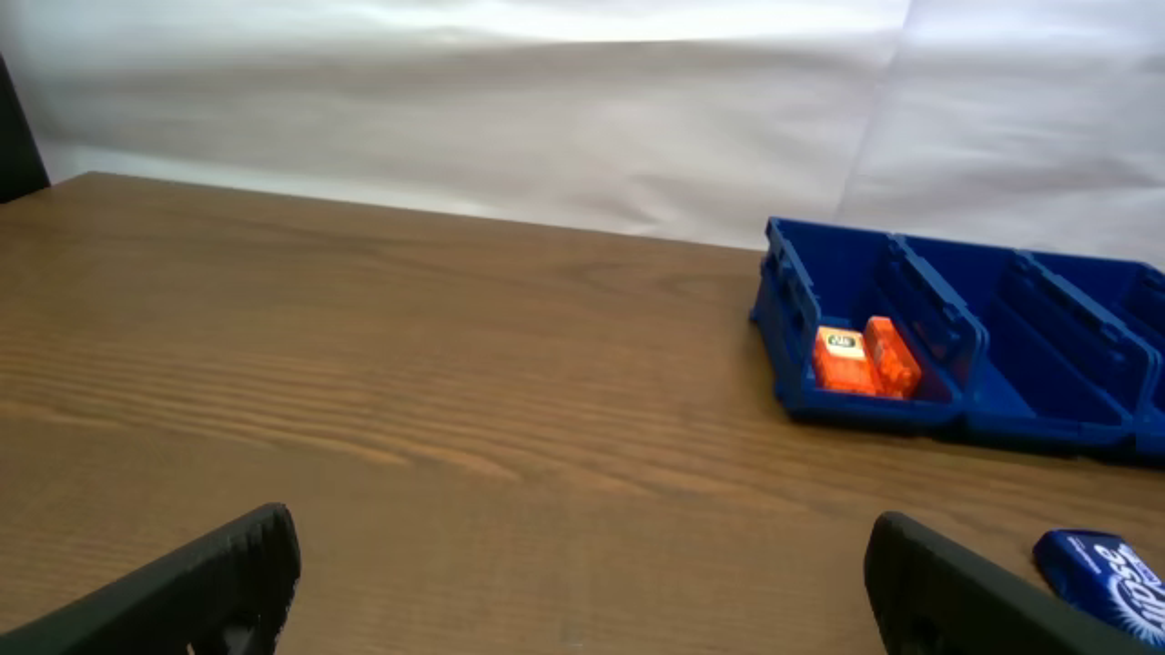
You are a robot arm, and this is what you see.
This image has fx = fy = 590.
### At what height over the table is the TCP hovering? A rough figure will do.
The tips are 16 cm up.

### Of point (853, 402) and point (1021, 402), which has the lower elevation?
It's point (1021, 402).

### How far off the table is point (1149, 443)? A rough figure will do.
It's 3 cm up.

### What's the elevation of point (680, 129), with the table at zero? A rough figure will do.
Its height is 11 cm.

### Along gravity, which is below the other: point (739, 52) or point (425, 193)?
It's point (425, 193).

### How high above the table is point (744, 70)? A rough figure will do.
It's 17 cm up.

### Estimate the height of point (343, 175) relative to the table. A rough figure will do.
Its height is 3 cm.

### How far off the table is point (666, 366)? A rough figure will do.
It's 0 cm up.

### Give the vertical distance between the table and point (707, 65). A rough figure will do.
It's 17 cm up.

